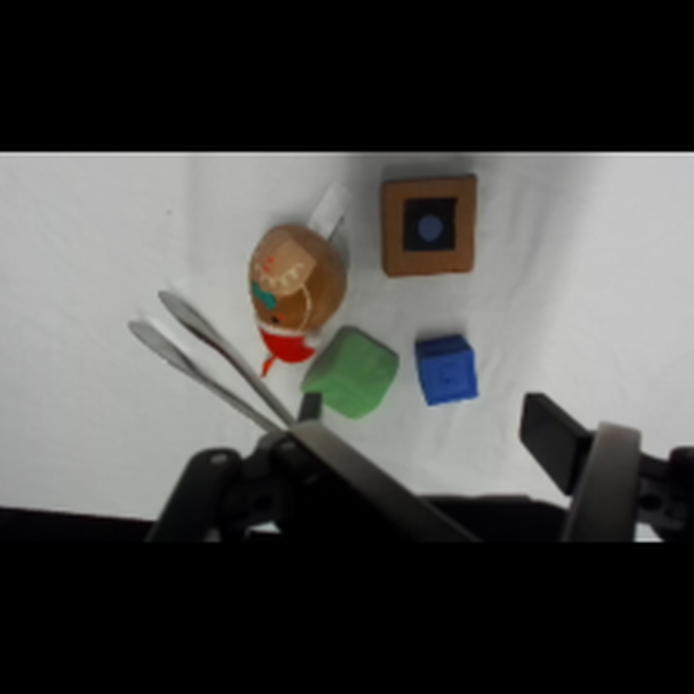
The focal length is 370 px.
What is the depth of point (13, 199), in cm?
39.8
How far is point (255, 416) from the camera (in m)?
0.469
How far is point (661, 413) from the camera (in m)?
0.469
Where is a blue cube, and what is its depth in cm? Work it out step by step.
Position in the image: (444, 370)
Endpoints: (440, 335), (451, 399)
Apparent size = sqrt((451 - 440)^2 + (399 - 335)^2) = 65 px
Physical size: about 7.4 cm
Distance = focal length * physical size / apparent size = 370 * 7.4 / 65 = 42.1 cm
